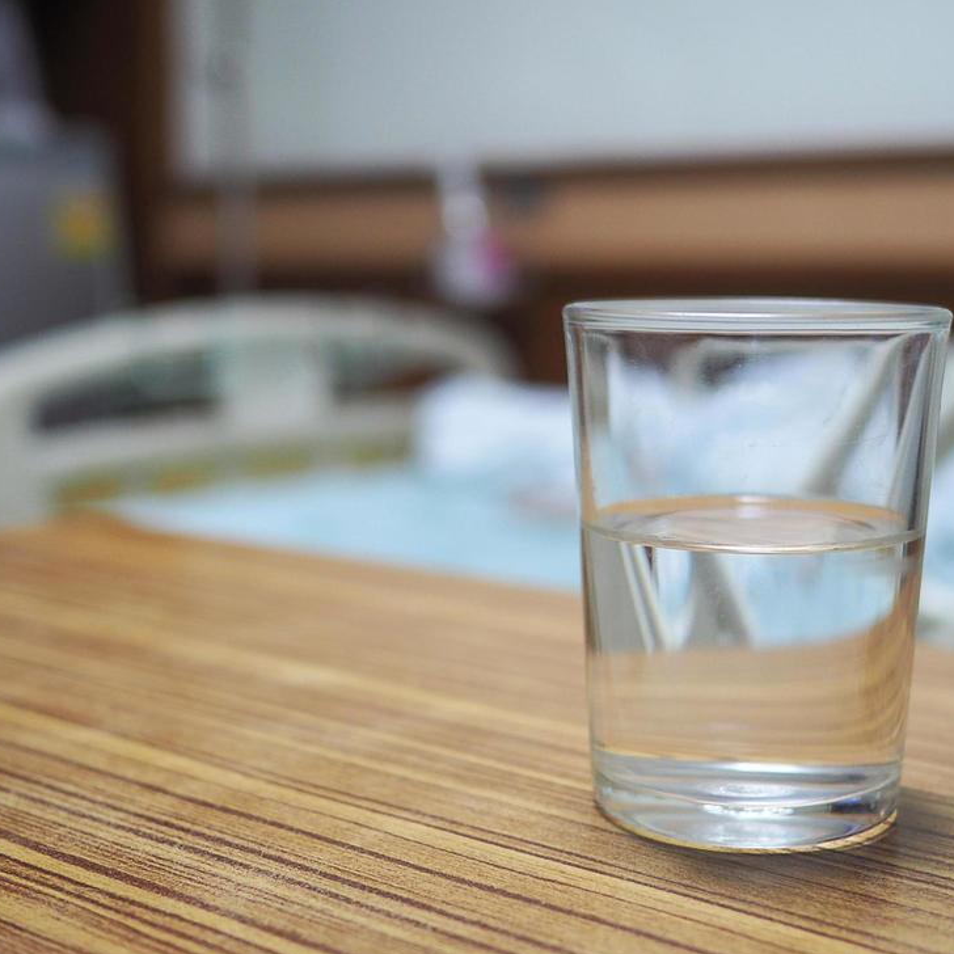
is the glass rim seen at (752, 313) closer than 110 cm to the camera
Yes
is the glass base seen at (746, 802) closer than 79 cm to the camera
Yes
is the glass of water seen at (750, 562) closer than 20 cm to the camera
No
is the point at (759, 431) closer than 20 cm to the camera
No
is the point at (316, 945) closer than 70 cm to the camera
Yes
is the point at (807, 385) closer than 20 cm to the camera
No
